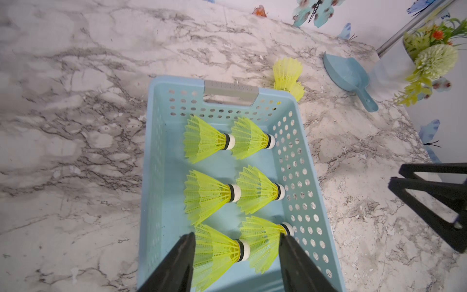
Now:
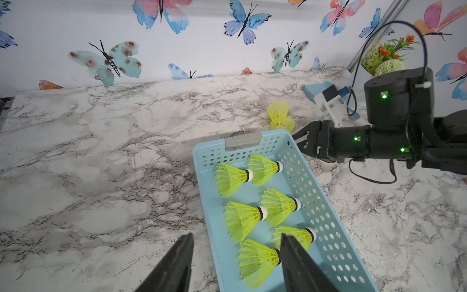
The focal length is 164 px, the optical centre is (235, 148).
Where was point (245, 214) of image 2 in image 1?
[211, 192]
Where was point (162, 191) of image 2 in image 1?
[104, 133]
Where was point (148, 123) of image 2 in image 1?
[106, 35]
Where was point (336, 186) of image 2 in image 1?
[329, 181]
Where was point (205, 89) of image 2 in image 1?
[200, 16]
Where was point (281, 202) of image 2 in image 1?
[261, 186]
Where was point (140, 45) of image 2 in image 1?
out of view
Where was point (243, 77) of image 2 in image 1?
[254, 18]
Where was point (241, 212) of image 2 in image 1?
[204, 187]
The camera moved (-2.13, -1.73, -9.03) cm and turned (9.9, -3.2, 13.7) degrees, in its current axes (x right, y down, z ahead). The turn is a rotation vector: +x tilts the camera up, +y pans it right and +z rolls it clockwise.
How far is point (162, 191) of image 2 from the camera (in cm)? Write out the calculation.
Same point in image 1: (104, 133)
Lens distortion: small
With the camera's turn undone = (104, 133) rotated by (-9.9, 3.2, -13.7) degrees = (120, 191)
Parallax in x = 120 − 162 = -42 px
Pixels from centre = 120 − 235 = -115 px
Depth = (focal length × move right − pixels from centre × move ahead) ÷ parallax = (164 × (-2.13) − (-115) × (-9.03)) ÷ (-42) = (-349.32 − 1038.45) ÷ (-42) = -1387.77 ÷ (-42) = 33.0 cm
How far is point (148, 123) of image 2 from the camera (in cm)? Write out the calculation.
Same point in image 1: (106, 35)
Lens distortion: small, but non-square pixels can throw off triangulation
Depth ≈ 40.9 cm
